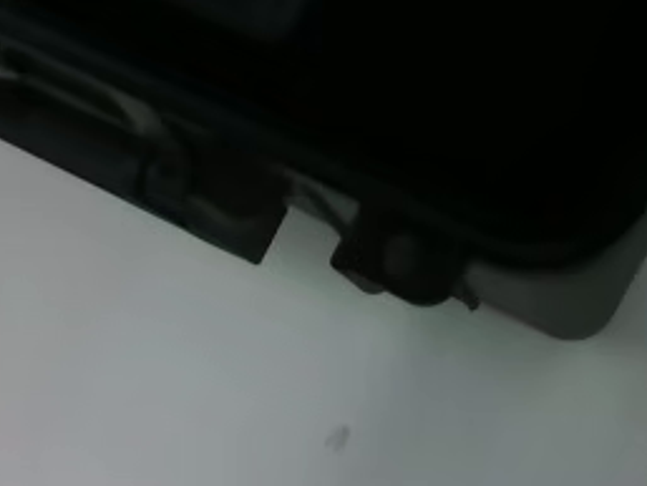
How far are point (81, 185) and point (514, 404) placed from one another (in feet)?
0.358

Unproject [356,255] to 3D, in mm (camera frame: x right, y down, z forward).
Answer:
(5, 2, 245)

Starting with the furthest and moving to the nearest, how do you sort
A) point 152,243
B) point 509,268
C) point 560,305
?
point 152,243
point 560,305
point 509,268

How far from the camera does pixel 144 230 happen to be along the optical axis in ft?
1.144

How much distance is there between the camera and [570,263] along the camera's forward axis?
9.33 inches

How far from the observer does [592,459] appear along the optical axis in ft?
1.065

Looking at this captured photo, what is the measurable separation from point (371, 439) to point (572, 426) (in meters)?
0.042

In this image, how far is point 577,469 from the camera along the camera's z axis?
1.065 feet

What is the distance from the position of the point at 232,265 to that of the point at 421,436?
0.183 feet

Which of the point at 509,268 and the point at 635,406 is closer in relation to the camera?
the point at 509,268

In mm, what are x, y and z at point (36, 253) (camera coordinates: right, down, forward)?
(-65, 2, 352)

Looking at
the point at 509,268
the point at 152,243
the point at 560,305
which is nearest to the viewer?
the point at 509,268

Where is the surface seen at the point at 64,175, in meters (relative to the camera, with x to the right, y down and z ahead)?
(-0.059, -0.016, 0.356)

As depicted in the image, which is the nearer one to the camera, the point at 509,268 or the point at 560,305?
the point at 509,268

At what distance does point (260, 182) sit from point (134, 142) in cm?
3.9

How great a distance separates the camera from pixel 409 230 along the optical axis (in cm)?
24.2

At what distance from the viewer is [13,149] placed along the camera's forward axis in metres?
0.360

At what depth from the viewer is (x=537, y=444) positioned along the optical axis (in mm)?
326

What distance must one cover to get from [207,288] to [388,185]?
4.23 inches

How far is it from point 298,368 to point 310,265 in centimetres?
2.3

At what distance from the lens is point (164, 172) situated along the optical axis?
27.8 cm

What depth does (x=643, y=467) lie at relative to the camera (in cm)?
32.3
